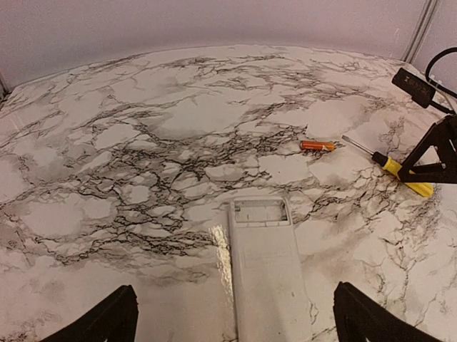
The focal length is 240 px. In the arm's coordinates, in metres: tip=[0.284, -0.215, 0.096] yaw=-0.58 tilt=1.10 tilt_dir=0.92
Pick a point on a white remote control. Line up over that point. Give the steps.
White remote control: at (272, 302)
Spot straight below the gripper: (222, 318)
Error right in the image ~ 0.039 m
Error up in the image ~ 0.012 m
Image right, in the arm's axes = (cos(yaw), sin(yaw)) = (cos(-0.58), sin(-0.58)) = (0.836, -0.548)
Image up, in the arm's axes = (-sin(yaw), cos(yaw)) = (0.548, 0.836)
Move = error right * image right + error up * image up = 0.039 * (0.836, -0.548) + 0.012 * (0.548, 0.836) = (0.039, -0.011) m
Target = tip + move = (0.284, -0.215) + (0.039, -0.011) = (0.323, -0.226) m
Distance to move = sqrt(0.039**2 + (-0.011)**2) = 0.041 m
Lined up already (within 0.02 m)? 0.041 >= 0.02, so no
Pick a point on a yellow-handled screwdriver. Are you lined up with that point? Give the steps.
Yellow-handled screwdriver: at (424, 189)
Spot straight below the gripper: (222, 318)
Error right in the image ~ 0.257 m
Error up in the image ~ 0.121 m
Image right, in the arm's axes = (cos(yaw), sin(yaw)) = (cos(-0.58), sin(-0.58)) = (0.836, -0.548)
Image up, in the arm's axes = (-sin(yaw), cos(yaw)) = (0.548, 0.836)
Move = error right * image right + error up * image up = 0.257 * (0.836, -0.548) + 0.121 * (0.548, 0.836) = (0.281, -0.040) m
Target = tip + move = (0.284, -0.215) + (0.281, -0.040) = (0.565, -0.255) m
Distance to move = sqrt(0.281**2 + (-0.040)**2) = 0.284 m
Lined up (within 0.02 m)? 0.284 >= 0.02, so no
